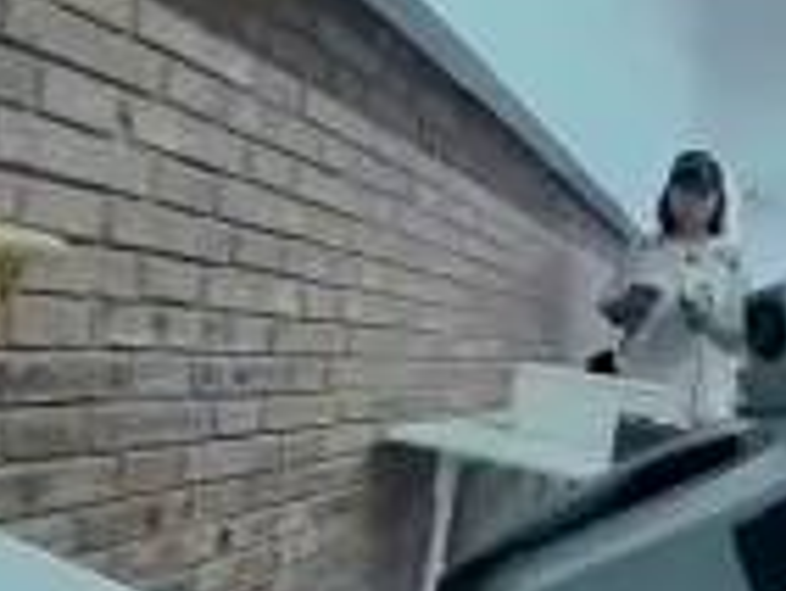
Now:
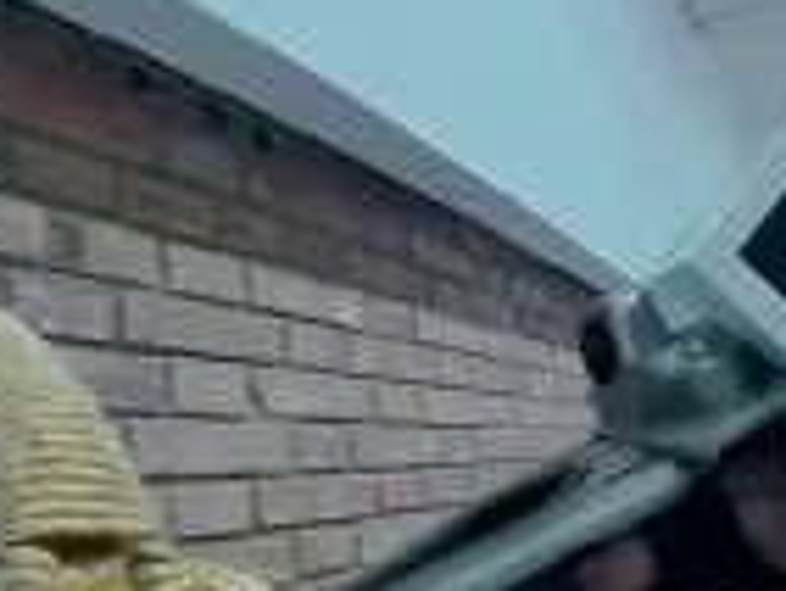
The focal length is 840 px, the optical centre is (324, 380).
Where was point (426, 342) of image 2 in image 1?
[314, 122]
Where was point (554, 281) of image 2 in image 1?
[466, 107]
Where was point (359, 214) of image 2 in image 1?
out of view
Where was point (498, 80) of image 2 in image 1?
out of view
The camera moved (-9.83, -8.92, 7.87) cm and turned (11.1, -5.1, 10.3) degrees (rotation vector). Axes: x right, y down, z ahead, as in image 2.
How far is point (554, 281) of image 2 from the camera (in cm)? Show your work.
Same point in image 1: (466, 107)
Lens distortion: too large to triangulate
Depth by eye ≈ 169.2 cm
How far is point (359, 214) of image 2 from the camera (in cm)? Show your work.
Same point in image 1: out of view, so can't triangulate
Depth by eye ≈ 107.3 cm
